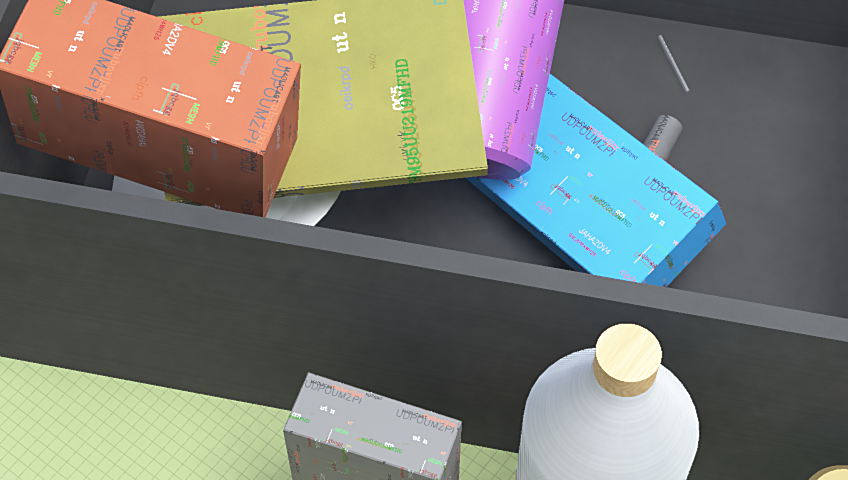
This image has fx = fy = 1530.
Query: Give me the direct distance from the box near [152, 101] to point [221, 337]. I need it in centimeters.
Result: 17.2
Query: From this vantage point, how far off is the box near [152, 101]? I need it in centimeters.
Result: 85.5
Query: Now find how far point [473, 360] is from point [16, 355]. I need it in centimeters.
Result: 33.4
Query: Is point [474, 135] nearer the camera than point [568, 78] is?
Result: yes
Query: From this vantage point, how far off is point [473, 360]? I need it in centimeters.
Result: 91.1
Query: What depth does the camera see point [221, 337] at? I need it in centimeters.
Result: 95.3
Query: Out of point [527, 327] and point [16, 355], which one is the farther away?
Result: point [16, 355]
